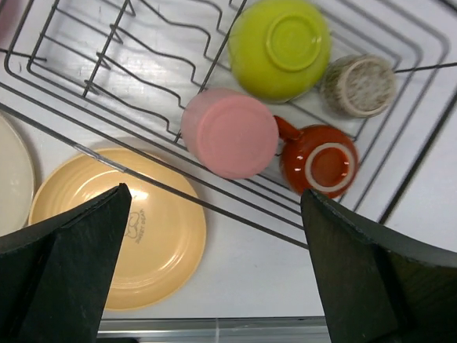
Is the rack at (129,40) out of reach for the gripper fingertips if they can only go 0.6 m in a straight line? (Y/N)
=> N
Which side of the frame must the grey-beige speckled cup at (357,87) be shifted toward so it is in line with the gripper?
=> left
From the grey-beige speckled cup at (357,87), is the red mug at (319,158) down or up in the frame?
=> down
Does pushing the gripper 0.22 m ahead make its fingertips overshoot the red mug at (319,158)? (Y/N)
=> Y
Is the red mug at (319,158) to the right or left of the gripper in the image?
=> right
